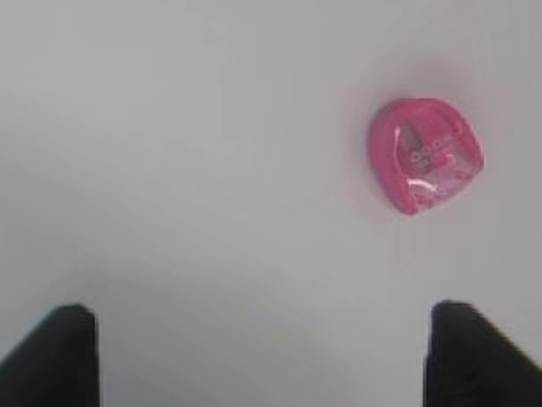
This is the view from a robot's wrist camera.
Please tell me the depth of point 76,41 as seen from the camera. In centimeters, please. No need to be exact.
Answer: 29 centimeters.
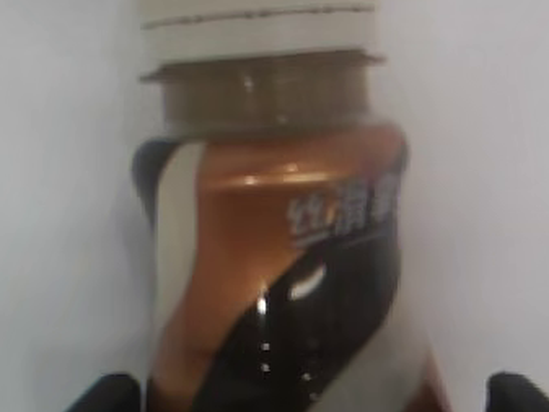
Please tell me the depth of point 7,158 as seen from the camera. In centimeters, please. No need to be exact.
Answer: 13 centimeters.
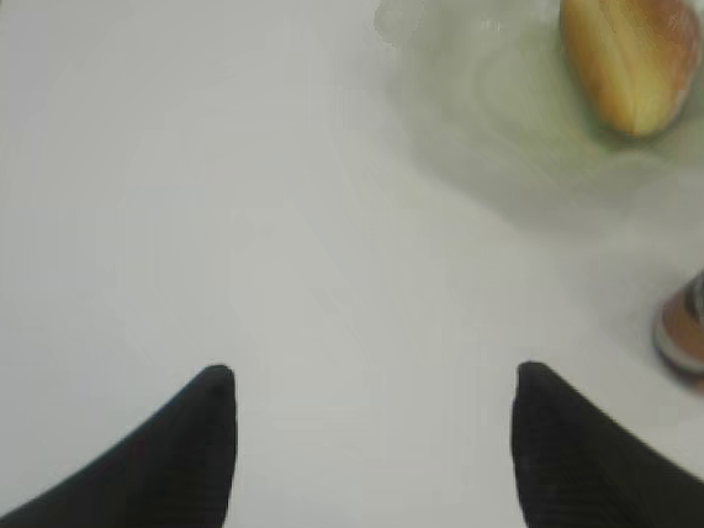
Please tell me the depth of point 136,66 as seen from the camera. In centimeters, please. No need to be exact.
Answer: 39 centimeters.
